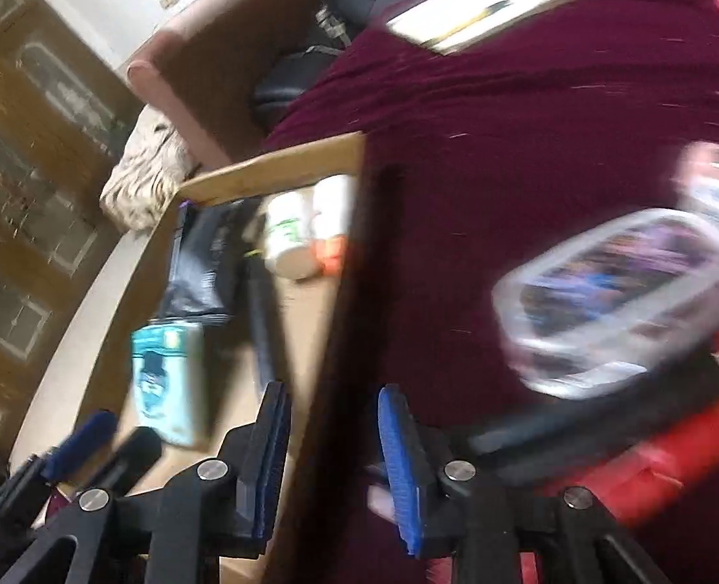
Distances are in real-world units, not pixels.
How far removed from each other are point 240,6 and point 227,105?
0.40 m

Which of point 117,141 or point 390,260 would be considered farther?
point 117,141

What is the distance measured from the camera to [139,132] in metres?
2.22

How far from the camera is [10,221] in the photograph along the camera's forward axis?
6.343ft

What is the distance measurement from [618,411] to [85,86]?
345.9cm

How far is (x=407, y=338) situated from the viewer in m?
0.21

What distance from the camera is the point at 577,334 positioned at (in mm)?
114

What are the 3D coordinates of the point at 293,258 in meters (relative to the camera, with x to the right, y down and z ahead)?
(-0.042, -0.022, 0.249)

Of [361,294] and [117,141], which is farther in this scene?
[117,141]

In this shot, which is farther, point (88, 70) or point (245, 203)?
point (88, 70)

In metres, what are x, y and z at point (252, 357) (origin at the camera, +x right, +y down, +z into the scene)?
(-0.068, 0.042, 0.245)

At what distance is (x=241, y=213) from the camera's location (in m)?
0.30

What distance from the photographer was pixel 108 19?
194.5 centimetres

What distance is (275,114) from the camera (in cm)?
124.7

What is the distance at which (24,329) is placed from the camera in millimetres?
2088

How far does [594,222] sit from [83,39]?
3549 mm

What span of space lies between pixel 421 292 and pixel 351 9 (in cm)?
145.6

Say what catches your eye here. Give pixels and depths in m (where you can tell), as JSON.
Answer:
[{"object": "clear printed case", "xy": [622, 298]}, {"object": "tissue pack", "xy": [163, 369], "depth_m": 0.221}, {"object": "red pack", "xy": [712, 427]}]
